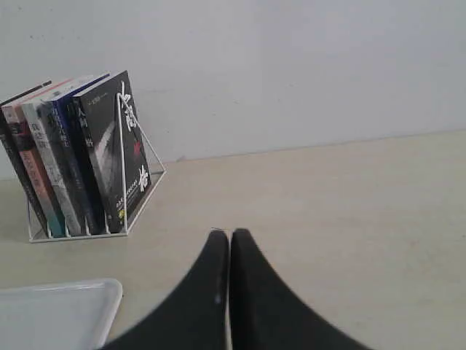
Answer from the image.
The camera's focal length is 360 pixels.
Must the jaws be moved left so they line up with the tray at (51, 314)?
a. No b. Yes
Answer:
b.
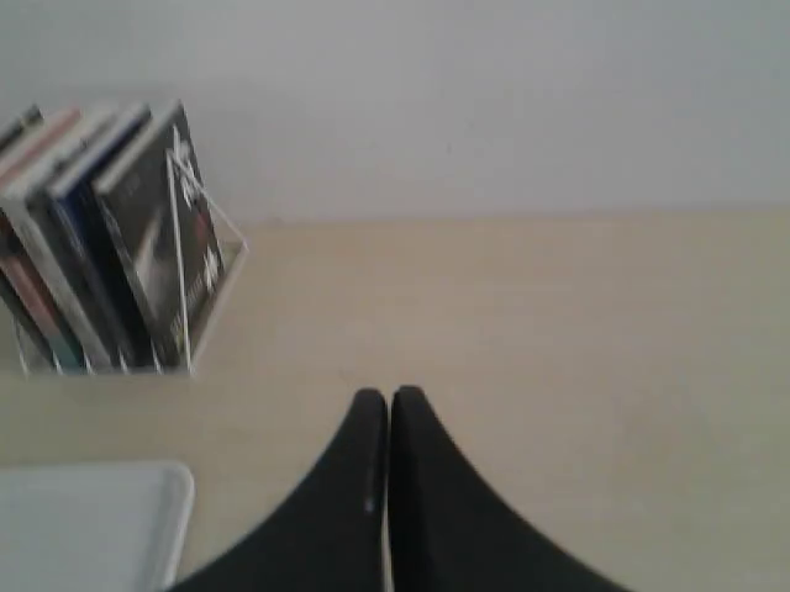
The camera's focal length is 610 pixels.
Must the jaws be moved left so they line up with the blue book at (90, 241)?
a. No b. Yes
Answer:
b.
